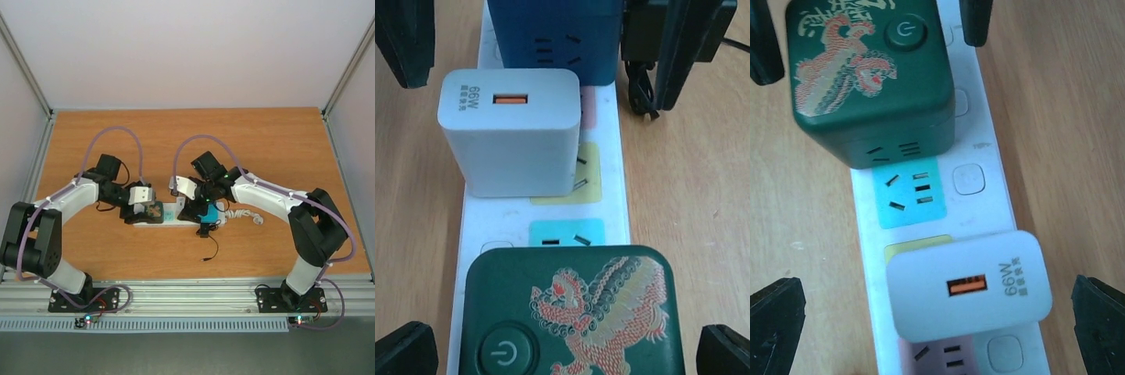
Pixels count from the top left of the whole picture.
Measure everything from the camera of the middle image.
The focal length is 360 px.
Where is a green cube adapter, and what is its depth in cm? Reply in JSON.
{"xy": [568, 358], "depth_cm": 8.6}
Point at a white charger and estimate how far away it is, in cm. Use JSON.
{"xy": [512, 137], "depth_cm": 12.7}
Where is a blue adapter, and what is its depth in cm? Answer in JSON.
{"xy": [555, 37], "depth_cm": 16.0}
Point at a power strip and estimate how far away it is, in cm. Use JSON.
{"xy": [616, 174], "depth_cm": 17.4}
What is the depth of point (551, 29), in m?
0.156
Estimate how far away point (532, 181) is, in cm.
15.5
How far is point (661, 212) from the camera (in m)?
0.197
